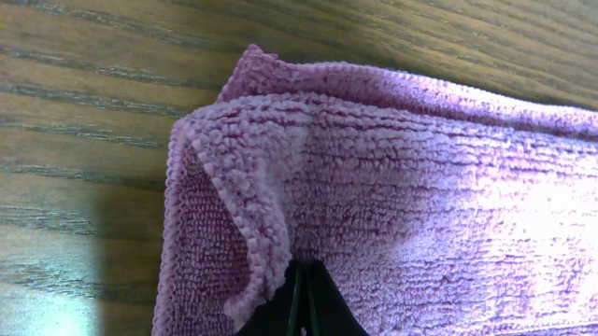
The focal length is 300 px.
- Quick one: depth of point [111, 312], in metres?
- 0.085 metres
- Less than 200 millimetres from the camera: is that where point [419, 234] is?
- yes
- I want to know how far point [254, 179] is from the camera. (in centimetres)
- 8.4 centimetres
